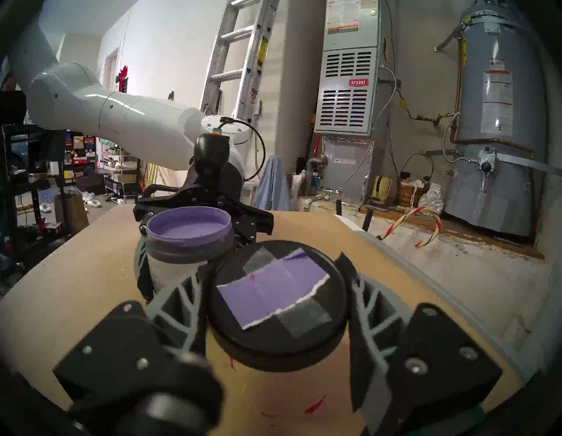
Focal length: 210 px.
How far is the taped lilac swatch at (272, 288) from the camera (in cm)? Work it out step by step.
Actual span ≈ 4.8 cm
Edge pixels: (230, 309), (318, 266)
Span in the image = √((318 - 230)² + (309 - 266)²) = 98 px
Depth = focal length × actual span / span in the image = 210 × 4.8 / 98 = 10.3 cm
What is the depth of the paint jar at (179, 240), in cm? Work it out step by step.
Actual span ≈ 6.9 cm
Edge pixels: (147, 258), (229, 214)
Span in the image = √((229 - 147)² + (258 - 214)²) = 93 px
Depth = focal length × actual span / span in the image = 210 × 6.9 / 93 = 15.6 cm
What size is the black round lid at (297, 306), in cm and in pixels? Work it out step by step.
Actual span ≈ 6.1 cm
Edge pixels: (208, 306), (348, 306)
Span in the image = 348 - 208 = 140 px
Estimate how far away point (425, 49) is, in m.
1.431
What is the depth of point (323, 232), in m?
0.380
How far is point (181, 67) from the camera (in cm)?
200.7
